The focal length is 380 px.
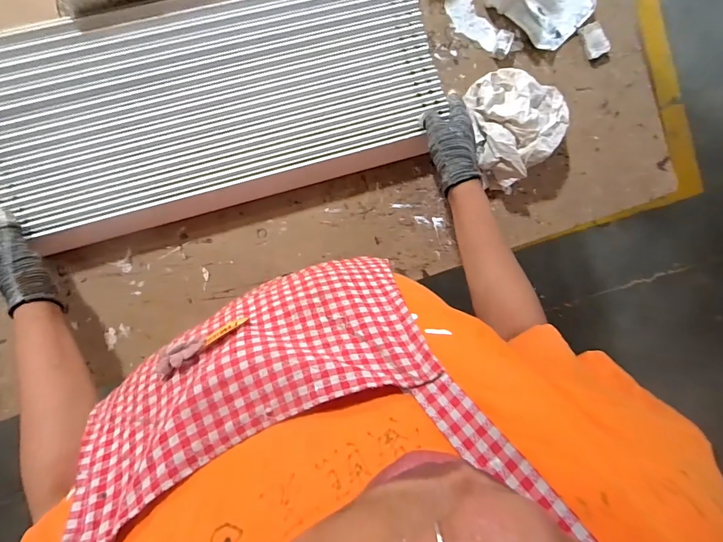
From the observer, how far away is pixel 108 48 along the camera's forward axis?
0.544 meters

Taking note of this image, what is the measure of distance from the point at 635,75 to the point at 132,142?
82.1 centimetres

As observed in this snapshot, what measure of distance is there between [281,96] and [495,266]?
0.425 m

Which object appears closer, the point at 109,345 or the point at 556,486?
the point at 556,486

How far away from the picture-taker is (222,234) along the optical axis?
1.953 feet

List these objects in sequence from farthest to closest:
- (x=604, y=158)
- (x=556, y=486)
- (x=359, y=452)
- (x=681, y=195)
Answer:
(x=681, y=195) > (x=604, y=158) > (x=359, y=452) > (x=556, y=486)

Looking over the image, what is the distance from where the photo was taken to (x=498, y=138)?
1.878 ft

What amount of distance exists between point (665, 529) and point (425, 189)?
20.49 inches

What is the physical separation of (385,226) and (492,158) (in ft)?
0.631

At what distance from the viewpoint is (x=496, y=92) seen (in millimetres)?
578

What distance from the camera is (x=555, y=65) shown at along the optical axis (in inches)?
25.10

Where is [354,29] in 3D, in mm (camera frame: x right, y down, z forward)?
(-11, -371, 585)

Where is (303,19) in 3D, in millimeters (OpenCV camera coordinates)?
(-90, -388, 587)

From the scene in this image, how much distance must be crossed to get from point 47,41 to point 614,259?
75.27 inches

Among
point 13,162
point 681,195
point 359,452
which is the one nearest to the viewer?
point 359,452

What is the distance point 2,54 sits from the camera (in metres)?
0.515

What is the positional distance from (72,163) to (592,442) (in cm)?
68.7

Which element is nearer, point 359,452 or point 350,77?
point 359,452

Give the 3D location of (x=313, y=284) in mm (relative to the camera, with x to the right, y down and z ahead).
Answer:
(-37, 11, 292)

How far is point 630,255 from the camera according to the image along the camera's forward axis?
1671mm

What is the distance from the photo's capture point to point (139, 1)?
0.528 meters

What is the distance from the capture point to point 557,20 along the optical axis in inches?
24.92
